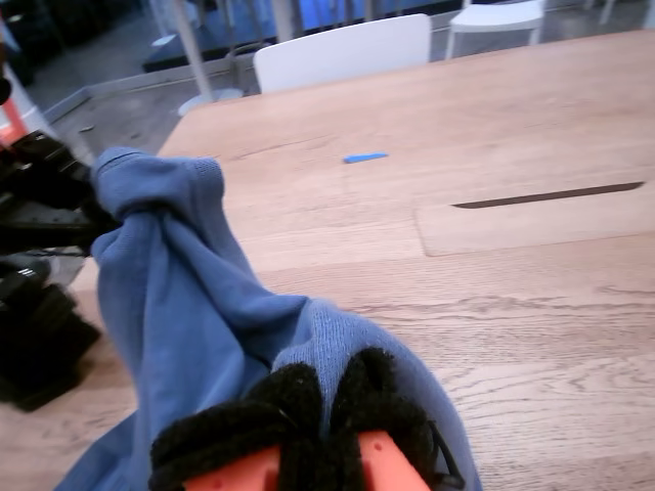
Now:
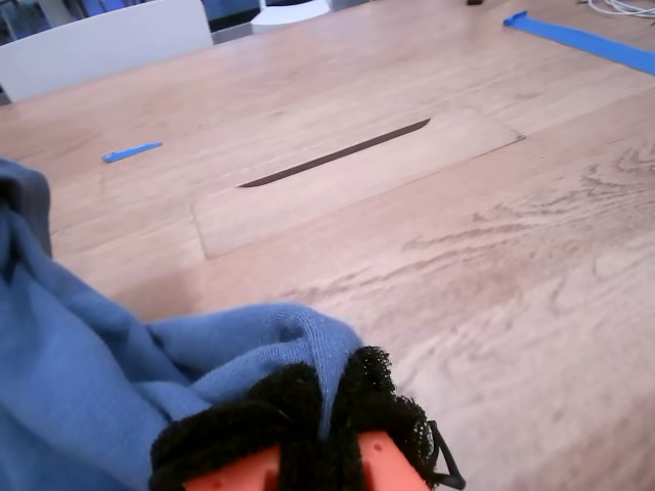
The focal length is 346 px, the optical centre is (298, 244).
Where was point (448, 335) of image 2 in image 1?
[619, 360]
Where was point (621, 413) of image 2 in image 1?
out of view
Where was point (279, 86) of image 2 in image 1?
[495, 118]
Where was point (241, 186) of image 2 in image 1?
[454, 205]
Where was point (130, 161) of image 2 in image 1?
[361, 164]
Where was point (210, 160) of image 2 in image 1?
[427, 177]
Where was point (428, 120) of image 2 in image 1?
[642, 183]
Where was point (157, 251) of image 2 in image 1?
[388, 240]
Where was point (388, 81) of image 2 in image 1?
[609, 133]
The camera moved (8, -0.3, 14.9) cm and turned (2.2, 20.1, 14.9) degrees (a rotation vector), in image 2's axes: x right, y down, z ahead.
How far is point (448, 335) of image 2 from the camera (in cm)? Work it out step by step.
Match in image 1: (619, 360)
Lens distortion: small
Corrected for the turn = (619, 360) rotated by (-2.2, -20.1, -14.9) degrees = (461, 293)
Disparity in y = 293 − 335 = -42 px
Pixels from centre = 293 − 244 = 49 px
Depth = (focal length × move down − pixels from centre × move ahead) ÷ disparity = (346 × (-0.3) − 49 × 14.9) ÷ (-42) = (-103.8 − 730.1) ÷ (-42) = -833.9 ÷ (-42) = 19.9 cm
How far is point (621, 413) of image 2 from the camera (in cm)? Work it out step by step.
Match in image 1: out of view, so can't triangulate
Estimated depth ≈ 15.7 cm
